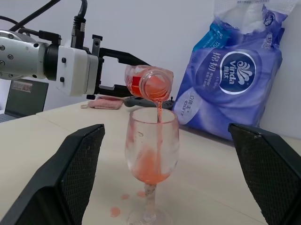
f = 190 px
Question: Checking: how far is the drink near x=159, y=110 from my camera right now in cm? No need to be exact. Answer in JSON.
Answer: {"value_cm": 24}

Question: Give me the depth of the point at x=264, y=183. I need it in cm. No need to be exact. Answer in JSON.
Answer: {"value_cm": 7}

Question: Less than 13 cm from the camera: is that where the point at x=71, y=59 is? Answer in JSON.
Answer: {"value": false}

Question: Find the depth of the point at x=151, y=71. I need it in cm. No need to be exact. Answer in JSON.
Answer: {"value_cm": 23}

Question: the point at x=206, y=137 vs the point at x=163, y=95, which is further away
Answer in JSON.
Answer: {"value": "point at x=206, y=137"}

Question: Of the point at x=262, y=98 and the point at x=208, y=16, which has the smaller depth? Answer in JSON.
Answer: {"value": "point at x=262, y=98"}

